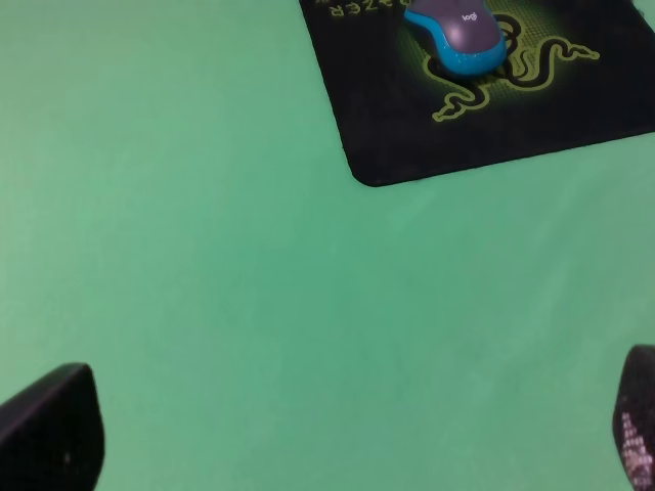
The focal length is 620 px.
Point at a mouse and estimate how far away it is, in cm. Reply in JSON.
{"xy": [457, 31], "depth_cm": 48.0}
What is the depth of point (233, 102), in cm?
49.6
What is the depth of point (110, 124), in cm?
48.1
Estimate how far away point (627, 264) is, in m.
0.413
